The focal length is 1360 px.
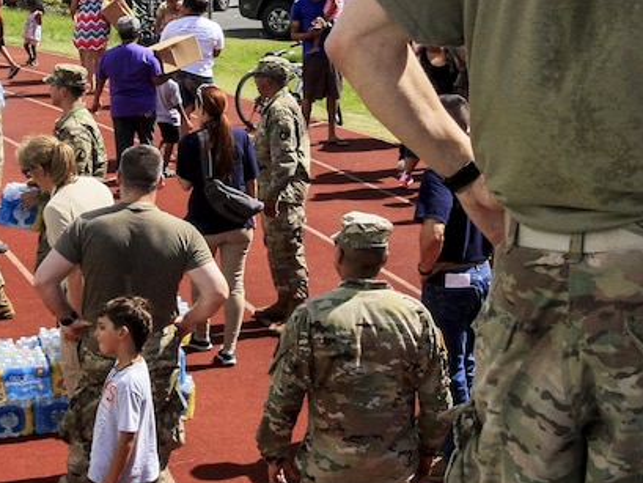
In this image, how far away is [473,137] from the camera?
2.97 metres

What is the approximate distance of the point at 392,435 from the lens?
5.89 metres

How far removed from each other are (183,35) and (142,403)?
30.3ft

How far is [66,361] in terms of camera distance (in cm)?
780

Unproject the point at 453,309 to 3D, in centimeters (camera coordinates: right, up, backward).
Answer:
(76, -39, -805)

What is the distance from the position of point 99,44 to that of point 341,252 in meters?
14.2

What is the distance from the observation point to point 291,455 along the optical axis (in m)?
6.10

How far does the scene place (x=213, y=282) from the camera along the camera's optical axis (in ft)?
23.0

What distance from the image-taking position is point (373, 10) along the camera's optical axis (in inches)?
115

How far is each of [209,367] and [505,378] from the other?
7.34m

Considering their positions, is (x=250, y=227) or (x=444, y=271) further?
(x=250, y=227)

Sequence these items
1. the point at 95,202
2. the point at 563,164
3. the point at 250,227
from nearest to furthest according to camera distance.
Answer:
1. the point at 563,164
2. the point at 95,202
3. the point at 250,227

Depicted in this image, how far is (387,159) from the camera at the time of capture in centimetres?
1756

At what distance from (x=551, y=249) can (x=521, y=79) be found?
345 millimetres

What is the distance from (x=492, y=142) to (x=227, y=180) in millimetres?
7018

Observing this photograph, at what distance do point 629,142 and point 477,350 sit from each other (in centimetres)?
68

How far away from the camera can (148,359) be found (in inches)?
264

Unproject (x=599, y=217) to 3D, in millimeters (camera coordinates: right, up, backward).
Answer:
(536, 47, -2720)

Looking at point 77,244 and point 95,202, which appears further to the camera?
point 95,202

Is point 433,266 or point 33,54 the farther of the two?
point 33,54

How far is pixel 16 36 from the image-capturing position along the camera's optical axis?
1099 inches

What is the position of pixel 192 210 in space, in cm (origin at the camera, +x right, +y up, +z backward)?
(-95, 23, -995)

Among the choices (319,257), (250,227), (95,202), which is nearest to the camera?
(95,202)
